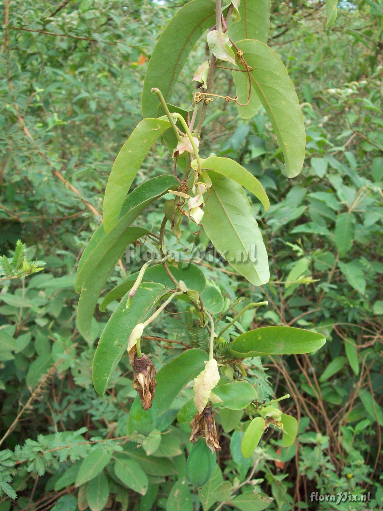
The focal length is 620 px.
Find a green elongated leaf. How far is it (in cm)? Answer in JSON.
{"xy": [277, 101], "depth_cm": 50.1}
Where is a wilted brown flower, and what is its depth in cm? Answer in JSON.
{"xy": [144, 379], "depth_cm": 43.1}
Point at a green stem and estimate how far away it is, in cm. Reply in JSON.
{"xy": [190, 138], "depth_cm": 44.6}
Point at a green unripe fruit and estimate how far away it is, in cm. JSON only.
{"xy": [200, 463], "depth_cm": 46.7}
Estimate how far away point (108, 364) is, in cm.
45.9
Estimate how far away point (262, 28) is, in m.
0.56
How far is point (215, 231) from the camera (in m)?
0.49
